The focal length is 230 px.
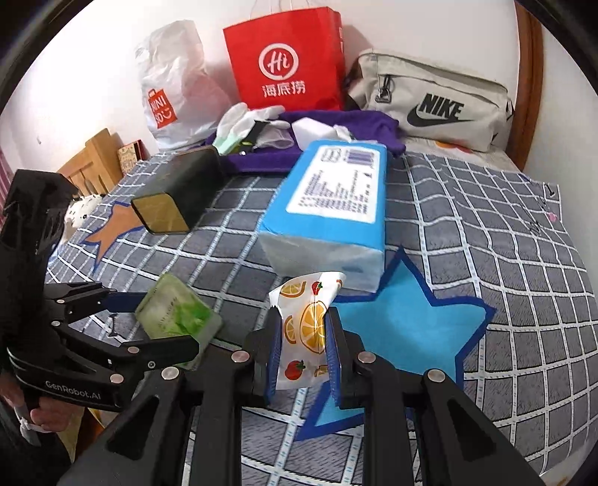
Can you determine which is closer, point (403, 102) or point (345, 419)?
point (345, 419)

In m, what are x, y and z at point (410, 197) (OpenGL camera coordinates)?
(0.127, 0.067, -0.248)

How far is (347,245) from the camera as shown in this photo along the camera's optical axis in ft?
0.465

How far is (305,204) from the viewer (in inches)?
6.54

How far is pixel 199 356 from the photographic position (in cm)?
15.4

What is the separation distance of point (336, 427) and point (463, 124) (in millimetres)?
498

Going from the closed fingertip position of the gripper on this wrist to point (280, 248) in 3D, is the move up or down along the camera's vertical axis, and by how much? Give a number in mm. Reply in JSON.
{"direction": "up", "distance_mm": 41}

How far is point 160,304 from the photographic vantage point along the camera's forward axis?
16.2 cm

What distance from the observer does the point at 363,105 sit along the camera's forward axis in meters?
0.397

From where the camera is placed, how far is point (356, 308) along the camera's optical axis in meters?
0.167

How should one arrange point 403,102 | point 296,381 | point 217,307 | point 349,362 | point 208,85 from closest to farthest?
point 349,362 < point 296,381 < point 217,307 < point 403,102 < point 208,85

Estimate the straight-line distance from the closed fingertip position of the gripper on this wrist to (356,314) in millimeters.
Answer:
51

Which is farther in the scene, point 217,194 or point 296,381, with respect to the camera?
point 217,194

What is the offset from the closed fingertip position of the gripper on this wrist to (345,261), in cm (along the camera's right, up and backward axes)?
(2.7, 3.2, -2.5)

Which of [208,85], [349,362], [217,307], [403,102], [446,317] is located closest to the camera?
[349,362]

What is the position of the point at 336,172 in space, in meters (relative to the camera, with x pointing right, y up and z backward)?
(0.028, 0.070, -0.188)

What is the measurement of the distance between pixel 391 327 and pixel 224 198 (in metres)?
0.251

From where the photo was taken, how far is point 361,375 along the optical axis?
70 mm

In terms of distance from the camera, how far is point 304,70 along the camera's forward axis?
1.133 feet

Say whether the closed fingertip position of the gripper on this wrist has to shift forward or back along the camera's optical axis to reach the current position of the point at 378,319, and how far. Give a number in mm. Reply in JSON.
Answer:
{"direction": "forward", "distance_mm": 29}

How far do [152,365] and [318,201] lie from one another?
0.156 meters

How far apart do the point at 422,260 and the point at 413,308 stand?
0.170 feet

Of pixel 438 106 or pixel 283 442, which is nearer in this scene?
pixel 283 442

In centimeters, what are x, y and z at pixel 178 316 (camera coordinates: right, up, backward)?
(-9.7, -4.8, -15.5)

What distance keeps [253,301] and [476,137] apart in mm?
493

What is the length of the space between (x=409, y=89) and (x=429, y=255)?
0.339 meters

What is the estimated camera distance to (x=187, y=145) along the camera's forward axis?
0.466 m
